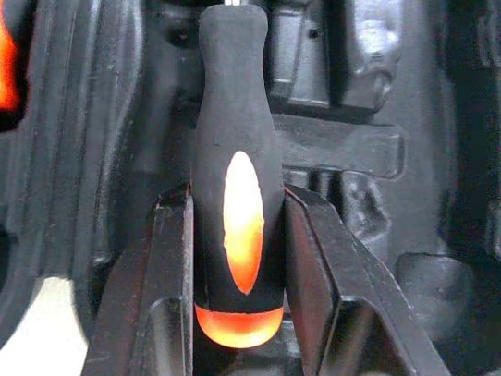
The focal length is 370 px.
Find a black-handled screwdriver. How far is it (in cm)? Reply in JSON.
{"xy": [237, 178], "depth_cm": 7.8}
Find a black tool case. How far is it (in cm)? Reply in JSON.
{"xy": [383, 52], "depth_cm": 11.5}
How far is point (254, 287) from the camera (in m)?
0.079
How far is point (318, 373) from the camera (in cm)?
6.4
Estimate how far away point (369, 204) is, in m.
0.118
